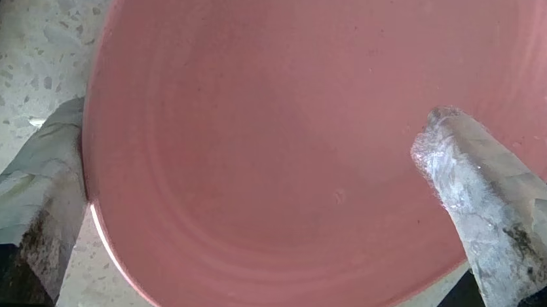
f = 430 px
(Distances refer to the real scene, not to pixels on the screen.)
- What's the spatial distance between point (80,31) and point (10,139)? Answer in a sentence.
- The segment joining point (80,31) and point (10,139) has a length of 39 millimeters.
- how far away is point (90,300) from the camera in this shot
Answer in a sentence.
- Measured from the camera, point (90,300) is 163 millimeters away.
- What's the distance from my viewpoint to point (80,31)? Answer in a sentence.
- The distance between the lens and point (80,31) is 116 millimeters.
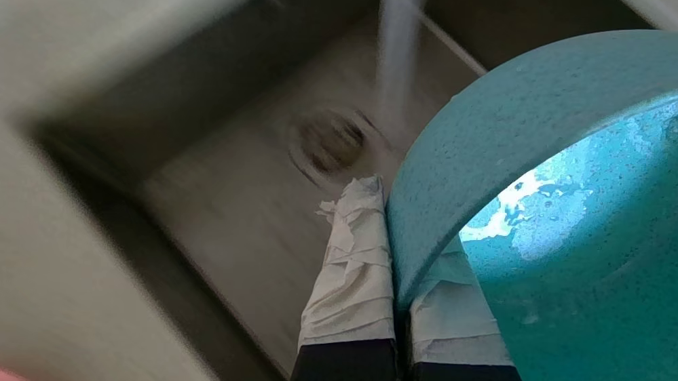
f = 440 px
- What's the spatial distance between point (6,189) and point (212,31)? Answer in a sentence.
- The segment joining point (6,189) and point (212,31) has a length of 218 millimeters.
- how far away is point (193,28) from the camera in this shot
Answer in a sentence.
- Measured from the camera, point (193,28) is 403 millimeters away.
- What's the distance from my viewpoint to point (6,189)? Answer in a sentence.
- The distance between the lens and point (6,189) is 326 millimeters.
